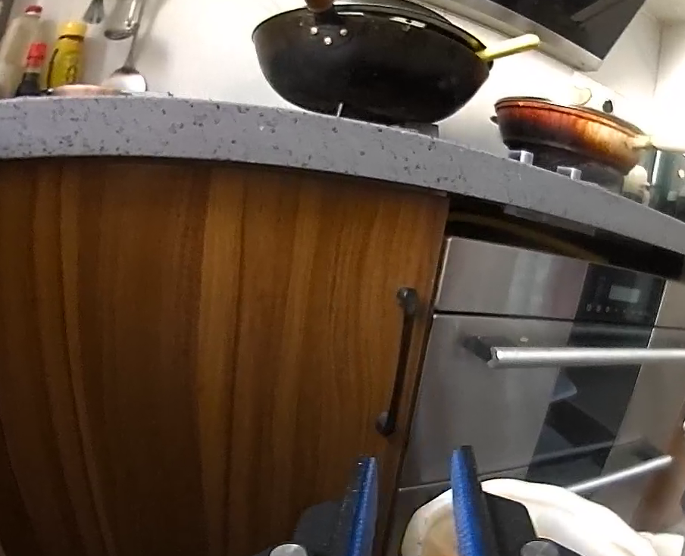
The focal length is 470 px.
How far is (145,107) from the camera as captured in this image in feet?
0.98

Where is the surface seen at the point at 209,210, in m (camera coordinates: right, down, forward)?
(-0.106, -0.055, 0.359)

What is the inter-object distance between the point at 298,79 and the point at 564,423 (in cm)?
59.1

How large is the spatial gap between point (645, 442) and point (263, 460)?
2.175 feet

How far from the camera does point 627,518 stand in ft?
2.35

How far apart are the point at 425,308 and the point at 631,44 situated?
51.09 inches

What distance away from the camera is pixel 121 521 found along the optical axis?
38.9 cm

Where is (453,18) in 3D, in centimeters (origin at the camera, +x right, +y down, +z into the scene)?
(23.0, -62.0, 95.7)

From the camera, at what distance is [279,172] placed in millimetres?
369

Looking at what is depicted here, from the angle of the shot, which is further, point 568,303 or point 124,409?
point 568,303

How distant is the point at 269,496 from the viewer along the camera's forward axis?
0.44 m

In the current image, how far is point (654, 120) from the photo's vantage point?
3.913ft

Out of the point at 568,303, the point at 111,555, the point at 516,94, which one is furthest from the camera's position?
the point at 516,94

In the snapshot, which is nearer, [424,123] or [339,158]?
[339,158]

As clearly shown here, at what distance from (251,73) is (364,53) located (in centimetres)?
41.3

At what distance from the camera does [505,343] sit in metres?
0.49

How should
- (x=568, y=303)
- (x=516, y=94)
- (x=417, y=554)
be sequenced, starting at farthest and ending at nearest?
(x=516, y=94) → (x=568, y=303) → (x=417, y=554)

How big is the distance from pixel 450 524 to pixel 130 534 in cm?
41.7

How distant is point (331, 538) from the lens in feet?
0.26

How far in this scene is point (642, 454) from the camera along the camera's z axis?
0.66 meters

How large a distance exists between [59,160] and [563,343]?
0.56 m

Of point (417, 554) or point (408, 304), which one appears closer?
point (417, 554)

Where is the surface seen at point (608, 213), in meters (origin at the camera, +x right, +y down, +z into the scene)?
(0.289, -0.082, 0.457)
